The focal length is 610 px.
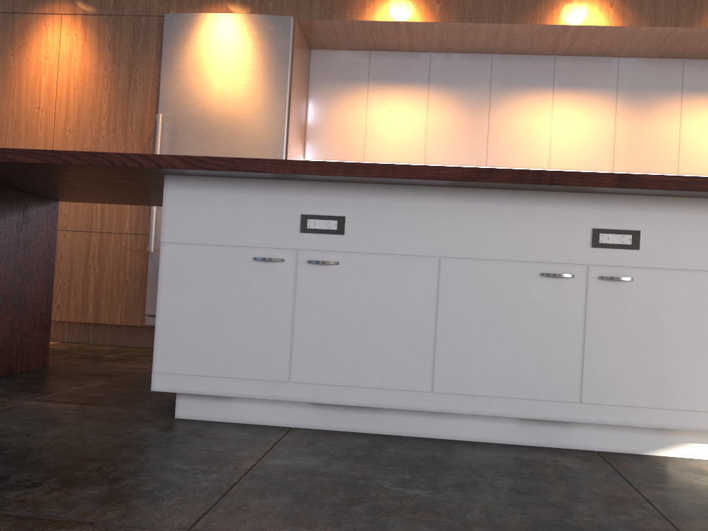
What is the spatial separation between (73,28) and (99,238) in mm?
1579

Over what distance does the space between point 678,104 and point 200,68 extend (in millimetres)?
3604

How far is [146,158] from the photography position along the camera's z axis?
7.08ft

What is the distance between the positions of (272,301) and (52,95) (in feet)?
11.2

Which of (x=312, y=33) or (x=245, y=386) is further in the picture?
(x=312, y=33)

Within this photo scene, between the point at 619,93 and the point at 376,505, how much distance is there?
13.9 feet

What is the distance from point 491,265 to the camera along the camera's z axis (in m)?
2.17

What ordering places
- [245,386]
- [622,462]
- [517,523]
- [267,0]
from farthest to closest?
[267,0] → [245,386] → [622,462] → [517,523]

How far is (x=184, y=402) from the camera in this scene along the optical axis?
7.58ft

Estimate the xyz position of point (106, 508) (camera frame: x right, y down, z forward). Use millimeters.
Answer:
(-620, 520, 1387)

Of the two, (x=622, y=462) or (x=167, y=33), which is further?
(x=167, y=33)

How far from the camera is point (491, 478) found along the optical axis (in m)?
1.79

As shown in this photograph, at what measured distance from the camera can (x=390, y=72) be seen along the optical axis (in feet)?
16.1

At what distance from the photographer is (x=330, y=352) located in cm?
221

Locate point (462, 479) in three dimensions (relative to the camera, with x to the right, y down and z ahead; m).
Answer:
(0.24, 0.58, 1.76)

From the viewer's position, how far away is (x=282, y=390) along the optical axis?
222 centimetres

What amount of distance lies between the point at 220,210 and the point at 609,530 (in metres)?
1.63

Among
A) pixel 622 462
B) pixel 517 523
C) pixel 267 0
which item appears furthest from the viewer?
pixel 267 0

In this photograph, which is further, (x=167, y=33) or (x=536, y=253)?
(x=167, y=33)

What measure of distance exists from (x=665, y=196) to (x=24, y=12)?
186 inches

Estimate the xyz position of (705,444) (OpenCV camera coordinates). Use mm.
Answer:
(1146, 582, 2154)

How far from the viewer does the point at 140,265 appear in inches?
176

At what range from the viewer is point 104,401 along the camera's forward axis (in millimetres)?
2543
